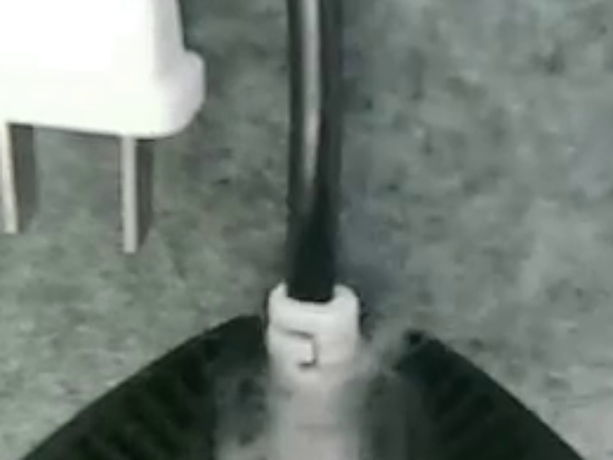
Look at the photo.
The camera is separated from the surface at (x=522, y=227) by 11.5 cm.
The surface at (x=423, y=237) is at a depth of 11.8 cm.
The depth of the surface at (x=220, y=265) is 12.4 cm.
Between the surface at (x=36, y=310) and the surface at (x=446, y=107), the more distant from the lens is the surface at (x=36, y=310).
